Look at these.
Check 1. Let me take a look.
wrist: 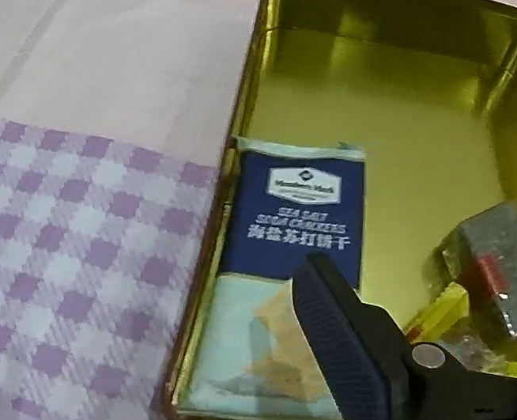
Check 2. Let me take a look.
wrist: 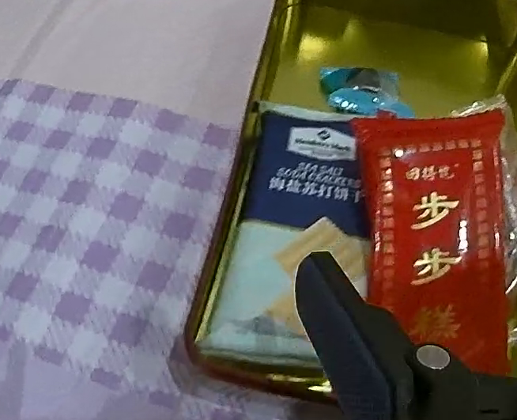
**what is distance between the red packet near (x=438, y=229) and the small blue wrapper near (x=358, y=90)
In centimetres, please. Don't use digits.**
nine centimetres

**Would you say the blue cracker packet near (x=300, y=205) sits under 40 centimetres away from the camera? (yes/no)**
yes

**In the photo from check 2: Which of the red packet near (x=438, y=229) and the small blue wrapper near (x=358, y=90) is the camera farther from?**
the small blue wrapper

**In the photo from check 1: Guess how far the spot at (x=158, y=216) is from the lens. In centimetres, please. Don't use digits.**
twenty-six centimetres

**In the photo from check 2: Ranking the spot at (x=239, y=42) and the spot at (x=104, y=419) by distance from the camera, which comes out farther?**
the spot at (x=239, y=42)

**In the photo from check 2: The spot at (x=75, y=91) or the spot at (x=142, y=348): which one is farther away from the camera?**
the spot at (x=75, y=91)

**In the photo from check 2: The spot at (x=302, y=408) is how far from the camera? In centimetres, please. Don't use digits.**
eighteen centimetres

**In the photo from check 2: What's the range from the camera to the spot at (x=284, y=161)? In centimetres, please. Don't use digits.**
twenty centimetres

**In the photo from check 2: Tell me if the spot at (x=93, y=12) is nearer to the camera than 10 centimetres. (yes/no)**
no

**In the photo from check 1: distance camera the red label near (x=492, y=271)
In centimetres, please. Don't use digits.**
twenty-two centimetres

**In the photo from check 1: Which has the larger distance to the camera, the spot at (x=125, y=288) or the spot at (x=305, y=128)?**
the spot at (x=305, y=128)

